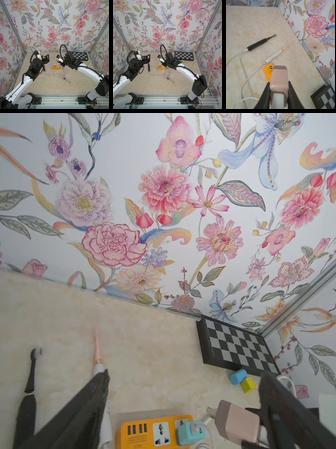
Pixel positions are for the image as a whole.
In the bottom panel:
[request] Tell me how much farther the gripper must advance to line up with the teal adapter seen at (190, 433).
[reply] Still 4.9 in.
